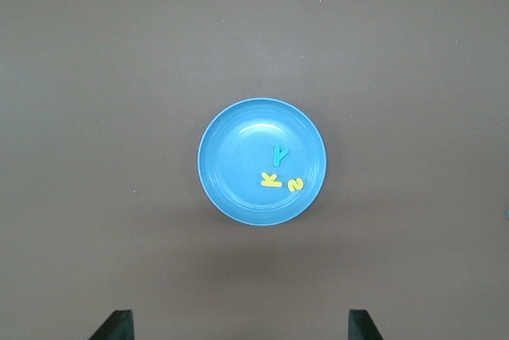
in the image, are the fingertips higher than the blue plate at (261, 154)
no
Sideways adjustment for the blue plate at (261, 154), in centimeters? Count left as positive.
-0.3
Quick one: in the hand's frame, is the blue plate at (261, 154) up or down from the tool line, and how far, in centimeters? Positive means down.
-6.6
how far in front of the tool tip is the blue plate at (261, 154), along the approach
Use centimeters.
41.9
